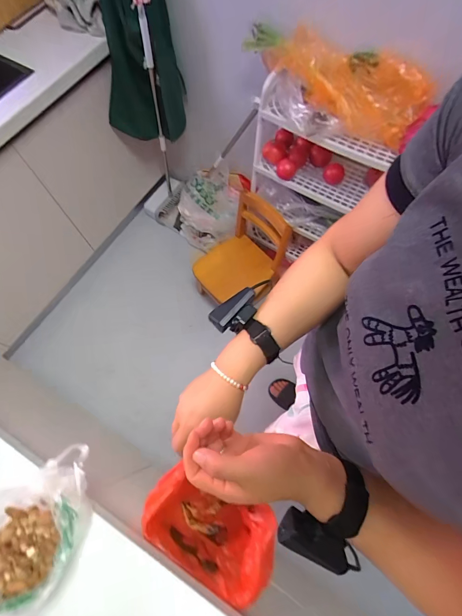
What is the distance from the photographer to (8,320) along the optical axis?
4.799ft

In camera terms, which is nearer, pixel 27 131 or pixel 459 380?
pixel 459 380

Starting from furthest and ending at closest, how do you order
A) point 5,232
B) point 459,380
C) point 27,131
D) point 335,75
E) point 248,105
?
point 5,232, point 248,105, point 27,131, point 335,75, point 459,380

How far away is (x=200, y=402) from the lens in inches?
16.07

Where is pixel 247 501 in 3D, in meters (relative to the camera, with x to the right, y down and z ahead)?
(0.015, 0.186, 0.300)

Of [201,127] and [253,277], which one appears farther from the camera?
[253,277]

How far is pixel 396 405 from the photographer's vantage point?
9.96 inches

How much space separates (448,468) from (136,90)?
67.84 inches

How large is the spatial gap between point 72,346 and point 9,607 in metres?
1.504

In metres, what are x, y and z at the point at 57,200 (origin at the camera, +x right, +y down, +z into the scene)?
(-0.756, -0.468, 1.361)

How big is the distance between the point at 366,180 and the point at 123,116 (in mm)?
1158

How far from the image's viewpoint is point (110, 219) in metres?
1.613

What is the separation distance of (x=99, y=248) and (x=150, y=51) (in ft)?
3.087

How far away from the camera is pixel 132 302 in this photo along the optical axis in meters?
1.966

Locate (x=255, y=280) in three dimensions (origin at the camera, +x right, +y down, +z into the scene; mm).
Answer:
(112, -126, 1430)

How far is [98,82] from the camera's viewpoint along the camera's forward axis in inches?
43.98

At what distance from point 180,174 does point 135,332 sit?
3.268 ft

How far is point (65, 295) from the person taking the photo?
1.715m

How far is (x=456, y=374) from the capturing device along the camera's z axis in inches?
8.62

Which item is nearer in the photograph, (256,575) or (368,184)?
(256,575)

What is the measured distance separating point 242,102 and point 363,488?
1276 mm

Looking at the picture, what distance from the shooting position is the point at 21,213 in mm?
1321

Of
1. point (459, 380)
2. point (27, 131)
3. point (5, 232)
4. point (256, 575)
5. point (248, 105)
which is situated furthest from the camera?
point (5, 232)
